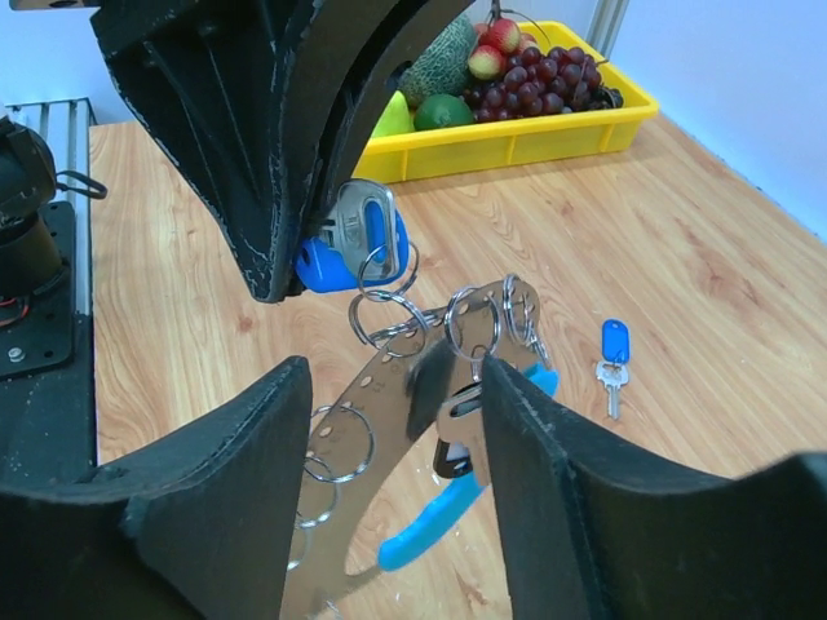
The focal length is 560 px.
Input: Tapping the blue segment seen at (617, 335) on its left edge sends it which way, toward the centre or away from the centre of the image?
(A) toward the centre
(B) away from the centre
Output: (B) away from the centre
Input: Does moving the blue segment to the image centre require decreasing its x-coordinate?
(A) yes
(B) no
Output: (A) yes
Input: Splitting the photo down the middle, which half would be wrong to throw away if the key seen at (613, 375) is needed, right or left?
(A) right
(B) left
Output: (A) right
